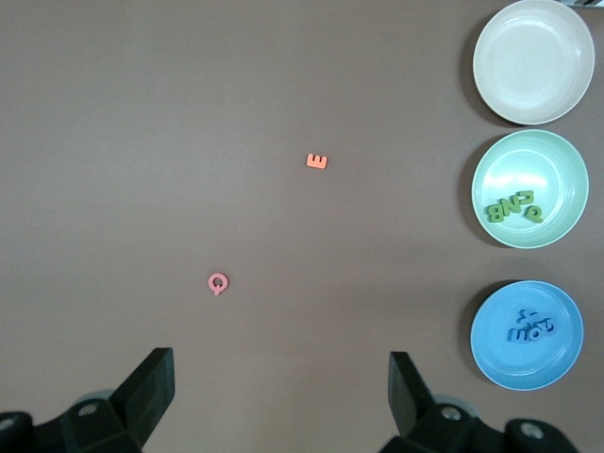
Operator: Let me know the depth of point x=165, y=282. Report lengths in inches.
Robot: 25.1
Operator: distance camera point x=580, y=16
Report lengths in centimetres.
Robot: 60.9
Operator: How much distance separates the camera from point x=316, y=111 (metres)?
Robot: 0.615
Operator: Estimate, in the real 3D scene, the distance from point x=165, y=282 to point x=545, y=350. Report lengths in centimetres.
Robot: 68.7
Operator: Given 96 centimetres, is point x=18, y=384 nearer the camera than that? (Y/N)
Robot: Y
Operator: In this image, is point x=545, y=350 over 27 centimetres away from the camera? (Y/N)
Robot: Y
